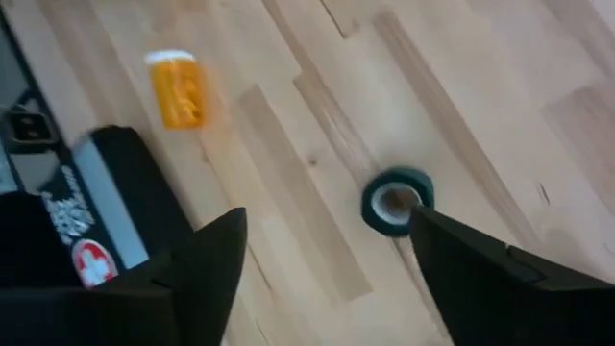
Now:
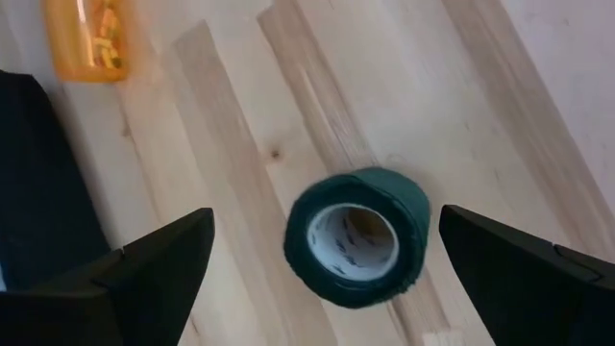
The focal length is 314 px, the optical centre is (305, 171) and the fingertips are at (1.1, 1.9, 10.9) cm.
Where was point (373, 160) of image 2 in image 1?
[374, 161]
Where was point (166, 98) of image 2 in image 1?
[233, 134]
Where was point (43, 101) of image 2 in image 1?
[140, 143]
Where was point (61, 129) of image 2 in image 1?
[155, 161]
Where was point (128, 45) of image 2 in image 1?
[203, 102]
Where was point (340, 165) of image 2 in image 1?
[354, 165]
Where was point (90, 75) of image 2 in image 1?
[181, 124]
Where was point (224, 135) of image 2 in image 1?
[277, 155]
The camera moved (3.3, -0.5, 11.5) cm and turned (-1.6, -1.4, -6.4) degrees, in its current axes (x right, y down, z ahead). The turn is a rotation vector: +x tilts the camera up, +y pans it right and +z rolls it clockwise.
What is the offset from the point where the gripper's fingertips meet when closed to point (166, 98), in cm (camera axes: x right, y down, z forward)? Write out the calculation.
Match in image 1: (233, 134)
Lens distortion: small
Corrected for the turn = (233, 134) rotated by (1.6, 1.4, 6.4) degrees = (246, 118)
Disparity in x = 246 − 166 = 80 px
Pixels from centre = 246 − 305 = -59 px
Depth = (focal length × move right − pixels from centre × move ahead) ÷ disparity = (314 × 3.3 − (-59) × 11.5) ÷ 80 = (1036.2 − (-678.5)) ÷ 80 = 1714.7 ÷ 80 = 21.4 cm
Right of the camera = (x − centre x) × depth ÷ focal length = (166 − 305) × 21.4 ÷ 314 = -9.5 cm
Down from the camera = (y − centre y) × depth ÷ focal length = (98 − 171) × 21.4 ÷ 314 = -5.0 cm
From the fingertips = (right, down, depth) − fingertips = (-9.5, -5.0, 21.4) − (1.1, 1.9, 10.9) = (-10.6, -6.9, 10.5) cm
Is that point where the fingertips would close? no
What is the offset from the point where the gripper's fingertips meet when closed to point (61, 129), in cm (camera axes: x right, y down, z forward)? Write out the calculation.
Match in image 1: (155, 161)
Lens distortion: small
Corrected for the turn = (155, 161) rotated by (1.6, 1.4, 6.4) degrees = (167, 136)
Disparity in x = 167 − 61 = 106 px
Pixels from centre = 167 − 305 = -138 px
Depth = (focal length × move right − pixels from centre × move ahead) ÷ disparity = (314 × 3.3 − (-138) × 11.5) ÷ 106 = (1036.2 − (-1587)) ÷ 106 = 2623.2 ÷ 106 = 24.7 cm
Right of the camera ≈ -19.6 cm
Down from the camera ≈ -3.4 cm
From the fingertips = (right, down, depth) − fingertips = (-19.6, -3.4, 24.7) − (1.1, 1.9, 10.9) = (-20.7, -5.3, 13.8) cm
Is that point where the fingertips would close? no
